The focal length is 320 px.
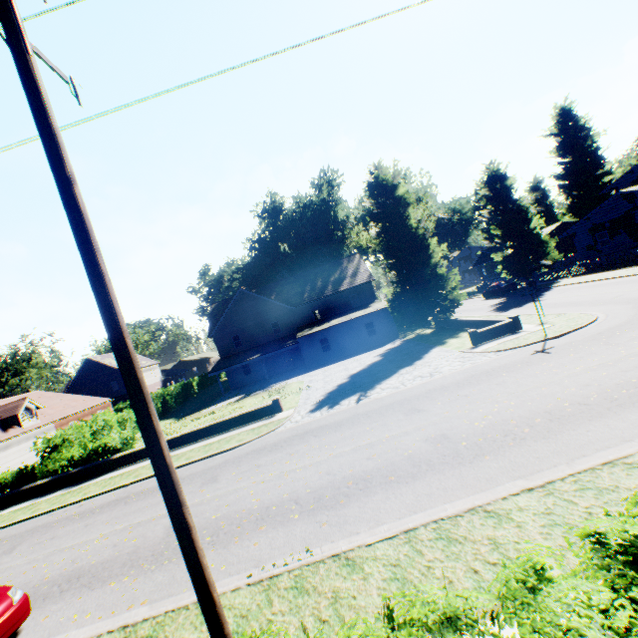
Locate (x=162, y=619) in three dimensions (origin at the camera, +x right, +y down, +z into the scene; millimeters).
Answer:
(-2868, 5524, 5863)

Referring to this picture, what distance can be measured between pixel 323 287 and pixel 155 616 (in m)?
35.1

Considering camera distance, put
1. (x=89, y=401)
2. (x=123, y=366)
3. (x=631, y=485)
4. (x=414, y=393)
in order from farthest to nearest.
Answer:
1. (x=89, y=401)
2. (x=414, y=393)
3. (x=631, y=485)
4. (x=123, y=366)

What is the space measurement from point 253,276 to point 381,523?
4943cm

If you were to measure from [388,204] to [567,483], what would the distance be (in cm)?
2535

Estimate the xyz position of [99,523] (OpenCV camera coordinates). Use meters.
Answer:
(-7.98, 7.44, 11.59)

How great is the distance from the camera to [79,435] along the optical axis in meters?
21.8

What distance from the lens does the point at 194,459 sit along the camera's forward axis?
15094mm

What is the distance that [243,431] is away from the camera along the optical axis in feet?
56.1

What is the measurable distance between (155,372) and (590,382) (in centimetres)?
6644

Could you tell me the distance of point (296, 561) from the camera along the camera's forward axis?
6.33m

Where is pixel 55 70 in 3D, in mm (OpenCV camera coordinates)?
(-3755, -3542, 4543)

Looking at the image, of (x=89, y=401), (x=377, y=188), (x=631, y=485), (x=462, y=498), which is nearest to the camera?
(x=631, y=485)

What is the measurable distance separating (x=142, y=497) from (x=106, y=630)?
24.2 feet

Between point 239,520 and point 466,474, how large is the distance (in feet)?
19.4

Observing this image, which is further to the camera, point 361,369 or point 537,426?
point 361,369

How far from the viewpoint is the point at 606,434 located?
22.7 feet

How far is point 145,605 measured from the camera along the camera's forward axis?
6.57m

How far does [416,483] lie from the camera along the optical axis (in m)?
7.48

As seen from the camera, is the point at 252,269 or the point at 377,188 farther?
the point at 252,269

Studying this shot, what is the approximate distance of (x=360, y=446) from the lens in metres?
10.5

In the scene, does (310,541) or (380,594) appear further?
(310,541)

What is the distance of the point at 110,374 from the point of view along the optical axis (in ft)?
176
